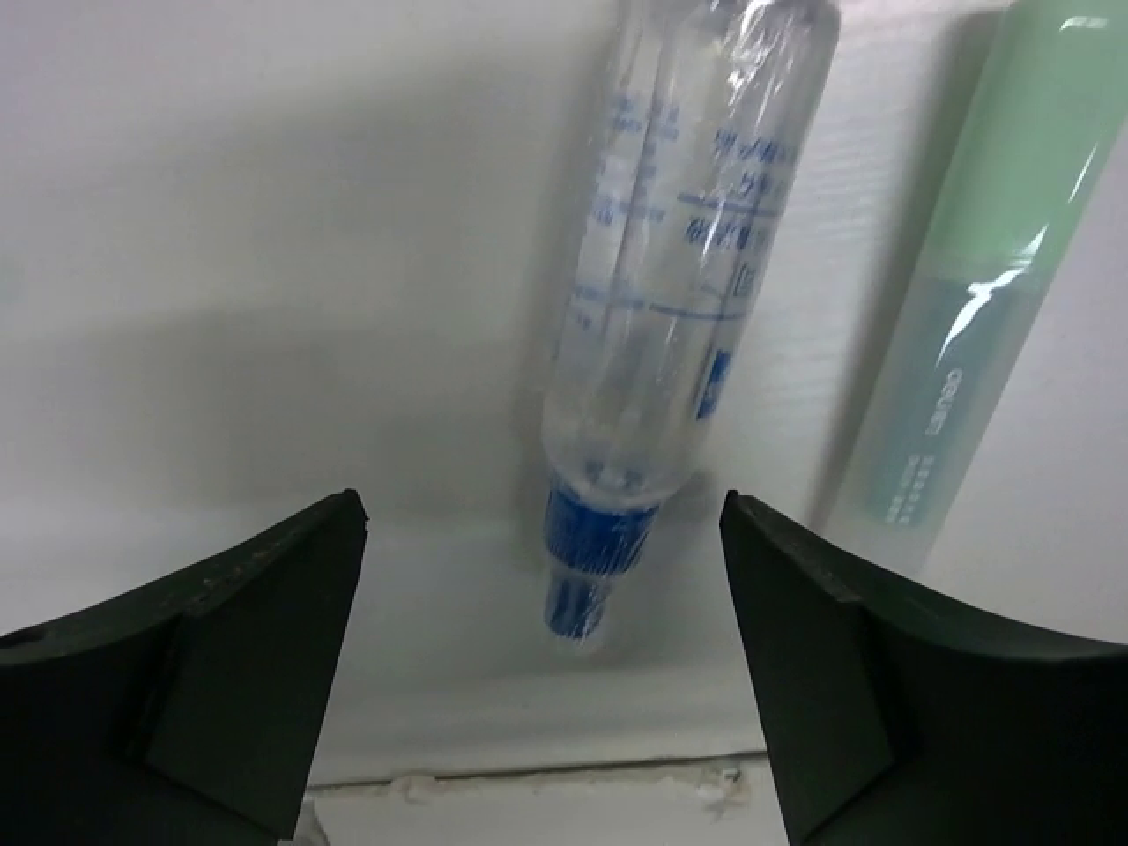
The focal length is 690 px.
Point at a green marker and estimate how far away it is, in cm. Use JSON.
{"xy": [1051, 97], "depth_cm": 11.1}
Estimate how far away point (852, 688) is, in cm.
8.2
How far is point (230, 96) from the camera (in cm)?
12.8
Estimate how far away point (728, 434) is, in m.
0.153
